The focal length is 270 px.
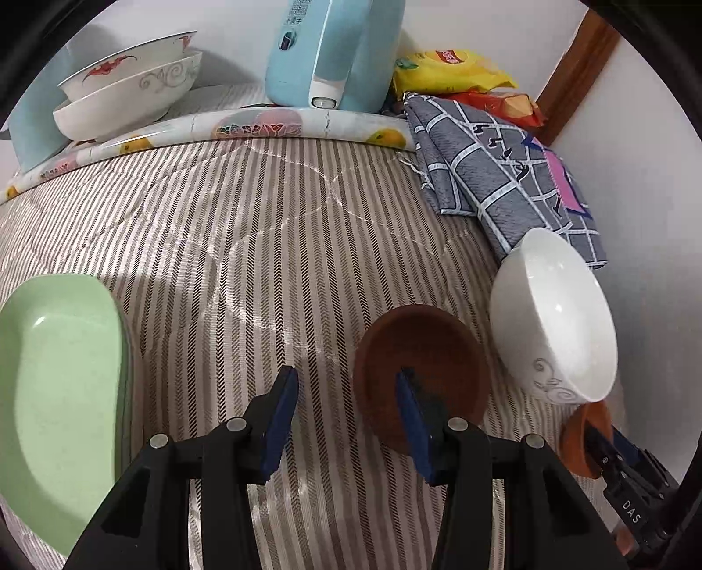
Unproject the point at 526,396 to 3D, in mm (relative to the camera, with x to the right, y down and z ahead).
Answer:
(128, 65, 154)

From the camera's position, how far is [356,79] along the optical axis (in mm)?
193

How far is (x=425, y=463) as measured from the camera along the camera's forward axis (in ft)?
0.226

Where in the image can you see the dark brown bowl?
(421, 372)

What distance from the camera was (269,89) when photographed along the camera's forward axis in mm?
219

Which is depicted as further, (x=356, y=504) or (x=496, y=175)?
(x=496, y=175)

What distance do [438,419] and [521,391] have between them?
0.398ft

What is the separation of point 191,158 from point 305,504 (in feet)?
0.845

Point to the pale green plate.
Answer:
(56, 395)

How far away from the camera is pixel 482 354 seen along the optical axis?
0.411ft

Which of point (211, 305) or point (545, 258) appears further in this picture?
point (545, 258)

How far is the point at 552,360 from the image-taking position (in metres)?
0.101

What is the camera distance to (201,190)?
0.542 feet

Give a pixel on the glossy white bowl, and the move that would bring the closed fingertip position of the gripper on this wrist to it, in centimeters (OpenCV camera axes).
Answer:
(552, 323), offset (15.8, -2.1, 3.2)

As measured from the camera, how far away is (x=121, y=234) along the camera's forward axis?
136mm

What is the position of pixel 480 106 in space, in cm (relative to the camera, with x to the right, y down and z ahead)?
(16.3, -24.3, 23.2)

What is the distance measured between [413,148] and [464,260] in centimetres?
13.1

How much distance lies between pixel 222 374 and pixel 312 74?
0.259 metres

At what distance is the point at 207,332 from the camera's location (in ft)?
0.417

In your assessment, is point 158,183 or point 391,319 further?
point 158,183
